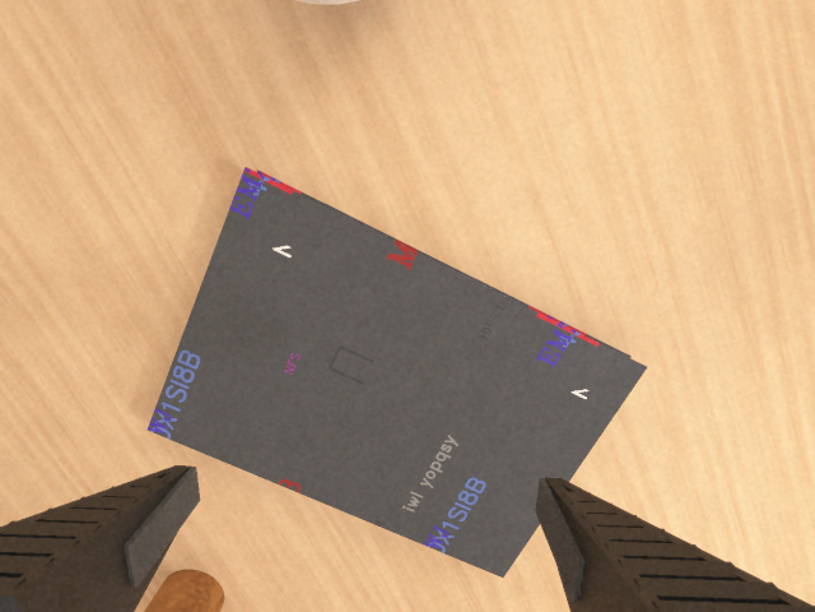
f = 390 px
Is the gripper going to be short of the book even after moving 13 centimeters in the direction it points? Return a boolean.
False
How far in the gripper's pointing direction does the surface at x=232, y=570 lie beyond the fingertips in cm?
9.7
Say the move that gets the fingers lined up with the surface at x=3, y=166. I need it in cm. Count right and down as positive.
-17.7, -9.3
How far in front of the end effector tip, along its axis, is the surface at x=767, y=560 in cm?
9.9
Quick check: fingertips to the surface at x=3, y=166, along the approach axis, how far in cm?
9.8
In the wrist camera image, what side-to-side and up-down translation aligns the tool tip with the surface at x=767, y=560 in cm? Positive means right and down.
22.1, 12.7
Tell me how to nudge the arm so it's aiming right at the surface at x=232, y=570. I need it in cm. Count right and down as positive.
-9.5, 13.7
